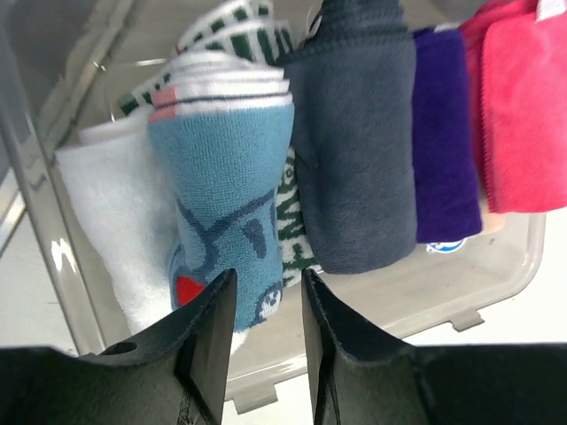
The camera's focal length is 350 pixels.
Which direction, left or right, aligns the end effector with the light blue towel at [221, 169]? left
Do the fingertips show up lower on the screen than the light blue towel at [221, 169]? yes
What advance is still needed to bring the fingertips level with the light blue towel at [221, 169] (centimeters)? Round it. 4 centimeters
